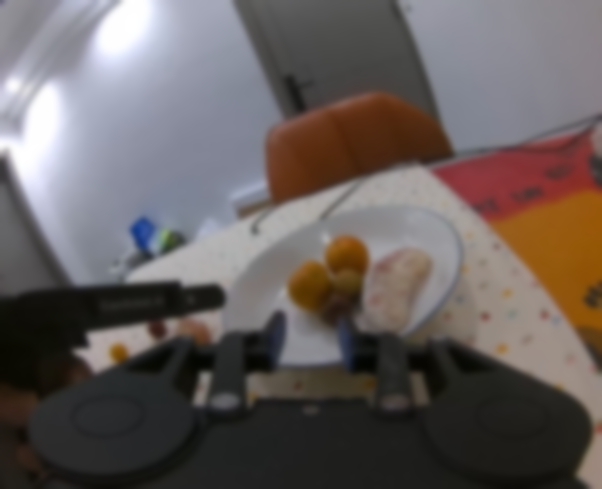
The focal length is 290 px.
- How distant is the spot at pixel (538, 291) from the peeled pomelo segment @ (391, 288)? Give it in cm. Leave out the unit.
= 11.8
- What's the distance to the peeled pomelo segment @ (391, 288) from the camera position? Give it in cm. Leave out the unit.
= 21.3
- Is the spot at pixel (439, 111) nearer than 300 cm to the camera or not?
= Yes
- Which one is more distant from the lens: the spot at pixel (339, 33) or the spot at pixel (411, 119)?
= spot at pixel (339, 33)
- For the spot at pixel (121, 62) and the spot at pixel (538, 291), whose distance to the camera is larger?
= spot at pixel (121, 62)
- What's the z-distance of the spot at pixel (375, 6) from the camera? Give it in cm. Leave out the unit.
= 122.0
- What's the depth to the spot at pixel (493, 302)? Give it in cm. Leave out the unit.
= 17.5
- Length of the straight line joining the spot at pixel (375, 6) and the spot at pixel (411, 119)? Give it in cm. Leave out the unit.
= 122.4
